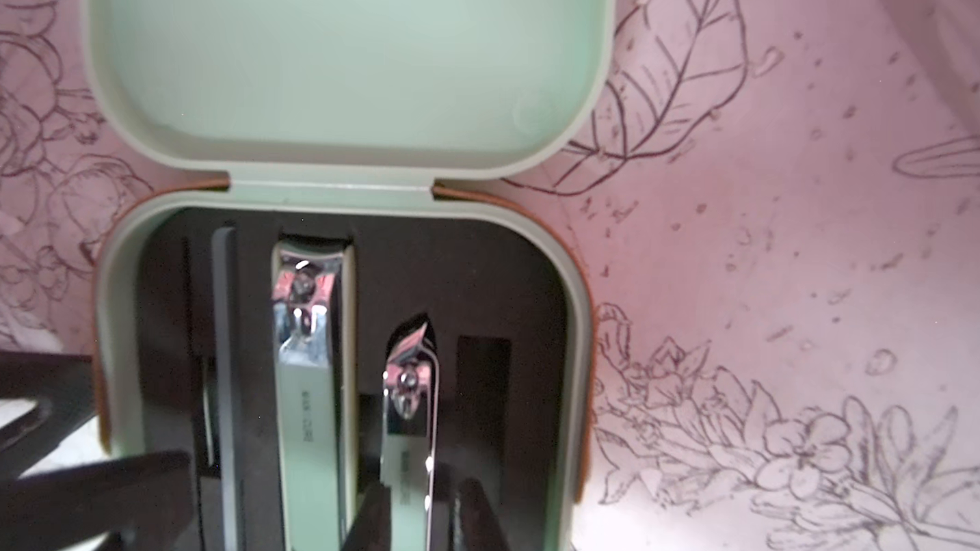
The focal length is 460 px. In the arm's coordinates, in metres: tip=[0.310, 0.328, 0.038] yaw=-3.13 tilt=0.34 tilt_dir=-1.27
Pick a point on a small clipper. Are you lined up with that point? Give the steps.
Small clipper: pixel (412, 351)
Going straight down, the gripper lands at: (431, 472)
Gap right in the picture ≈ -0.005 m
Gap up in the picture ≈ 0.027 m
Picture right, in the arm's axes = (cos(yaw), sin(yaw)) = (cos(-3.13), sin(-3.13)) = (-1.000, -0.012)
Picture up, in the arm's axes = (-sin(yaw), cos(yaw)) = (0.012, -1.000)
Move = gap right · picture right + gap up · picture up = -0.005 · (-1.000, -0.012) + 0.027 · (0.012, -1.000) = (0.005, -0.027) m
Target = tip + move = (0.310, 0.328) + (0.005, -0.027) = (0.315, 0.301) m
Distance to move = √(0.005² + (-0.027)²) = 0.027 m
Lined up (within 0.02 m)? 0.027 ≥ 0.02, so no
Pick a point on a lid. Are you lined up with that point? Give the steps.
Lid: pixel (353, 7)
Going straight down, the gripper lands at: (431, 472)
Gap right in the picture ≈ -0.019 m
Gap up in the picture ≈ 0.097 m
Picture right, in the arm's axes = (cos(yaw), sin(yaw)) = (cos(-3.13), sin(-3.13)) = (-1.000, -0.012)
Picture up, in the arm's axes = (-sin(yaw), cos(yaw)) = (0.012, -1.000)
Move = gap right · picture right + gap up · picture up = -0.019 · (-1.000, -0.012) + 0.097 · (0.012, -1.000) = (0.020, -0.097) m
Target = tip + move = (0.310, 0.328) + (0.020, -0.097) = (0.330, 0.231) m
Distance to move = √(0.020² + (-0.097)²) = 0.099 m
Lined up (within 0.02 m)? 0.099 ≥ 0.02, so no
